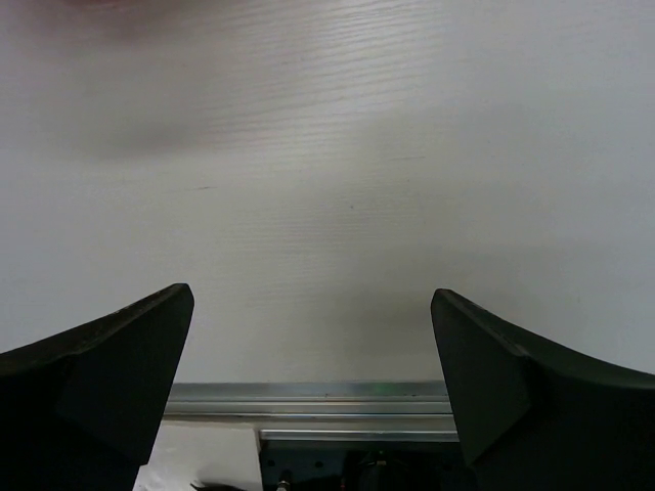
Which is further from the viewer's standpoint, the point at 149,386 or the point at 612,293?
the point at 612,293

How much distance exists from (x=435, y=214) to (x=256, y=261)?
0.131m

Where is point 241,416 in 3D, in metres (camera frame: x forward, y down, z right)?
(0.334, 0.138, -0.073)

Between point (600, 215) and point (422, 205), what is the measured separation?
0.113 meters

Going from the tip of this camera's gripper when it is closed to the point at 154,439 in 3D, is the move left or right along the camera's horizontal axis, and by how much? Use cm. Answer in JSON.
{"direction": "left", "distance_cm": 4.6}

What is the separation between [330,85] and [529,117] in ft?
0.413

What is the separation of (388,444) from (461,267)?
144 millimetres

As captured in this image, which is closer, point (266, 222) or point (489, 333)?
point (489, 333)

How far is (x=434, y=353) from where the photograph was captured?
0.966ft

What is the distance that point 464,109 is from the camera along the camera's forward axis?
0.818 ft

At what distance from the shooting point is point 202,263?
0.299 meters

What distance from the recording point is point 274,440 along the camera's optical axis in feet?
1.103

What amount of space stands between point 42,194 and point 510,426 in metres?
0.346

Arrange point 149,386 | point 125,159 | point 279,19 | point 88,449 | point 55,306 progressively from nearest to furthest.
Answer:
point 88,449 → point 149,386 → point 279,19 → point 125,159 → point 55,306

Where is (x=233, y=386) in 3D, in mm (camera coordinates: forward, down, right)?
(326, 110, -77)

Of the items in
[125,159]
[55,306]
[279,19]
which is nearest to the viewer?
[279,19]

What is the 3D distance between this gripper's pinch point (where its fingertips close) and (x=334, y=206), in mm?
135

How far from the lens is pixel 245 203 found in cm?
28.3

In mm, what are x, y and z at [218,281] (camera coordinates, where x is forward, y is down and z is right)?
(302, 23, -82)

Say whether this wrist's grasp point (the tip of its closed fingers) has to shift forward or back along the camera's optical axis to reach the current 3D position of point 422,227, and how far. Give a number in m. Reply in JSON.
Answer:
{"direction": "forward", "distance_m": 0.122}

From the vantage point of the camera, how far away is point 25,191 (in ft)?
0.996

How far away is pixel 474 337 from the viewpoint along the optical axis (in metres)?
0.106

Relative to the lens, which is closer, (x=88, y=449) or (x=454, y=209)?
(x=88, y=449)

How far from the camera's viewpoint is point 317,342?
0.997ft

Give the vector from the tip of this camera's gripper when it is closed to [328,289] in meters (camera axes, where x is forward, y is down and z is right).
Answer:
(0.143, 0.011, 0.006)

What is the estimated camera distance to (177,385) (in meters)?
0.333

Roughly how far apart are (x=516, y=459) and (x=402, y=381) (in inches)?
8.97
